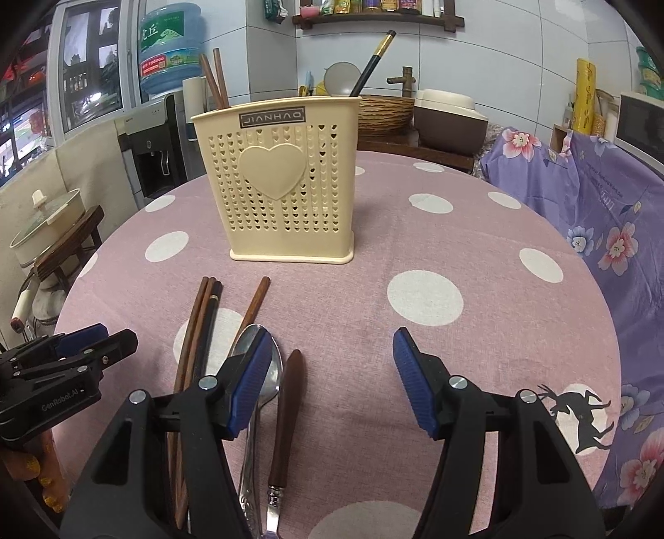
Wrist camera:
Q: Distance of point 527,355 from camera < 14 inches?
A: yes
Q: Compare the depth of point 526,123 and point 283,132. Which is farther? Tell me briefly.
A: Point 526,123, by depth.
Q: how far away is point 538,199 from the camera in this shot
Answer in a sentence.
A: The depth is 21.4 inches.
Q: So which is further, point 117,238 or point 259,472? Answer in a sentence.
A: It would be point 117,238.
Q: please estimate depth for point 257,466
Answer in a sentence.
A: It's 4.4 inches away.
